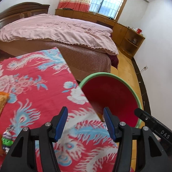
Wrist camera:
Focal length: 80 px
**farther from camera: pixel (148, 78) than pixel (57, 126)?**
yes

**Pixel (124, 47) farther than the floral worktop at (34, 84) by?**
191.7 cm

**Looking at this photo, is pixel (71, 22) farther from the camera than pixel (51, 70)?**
yes

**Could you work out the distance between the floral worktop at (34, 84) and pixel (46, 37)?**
62.5 cm

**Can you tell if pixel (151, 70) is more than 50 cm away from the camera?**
yes

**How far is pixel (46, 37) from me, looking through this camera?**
56.8 cm

